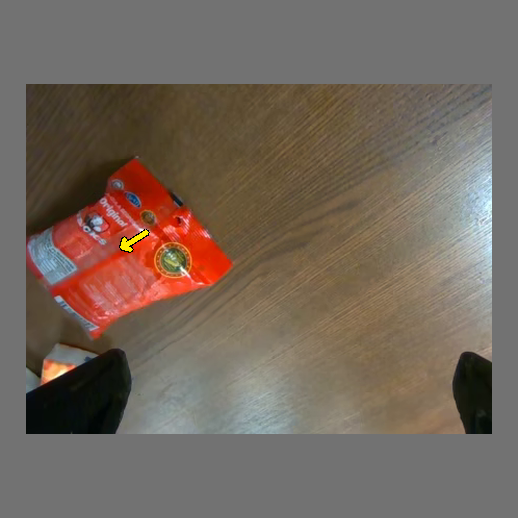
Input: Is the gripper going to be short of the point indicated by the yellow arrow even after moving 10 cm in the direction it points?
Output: Yes
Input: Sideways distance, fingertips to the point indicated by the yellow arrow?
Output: Left by 12.7 cm
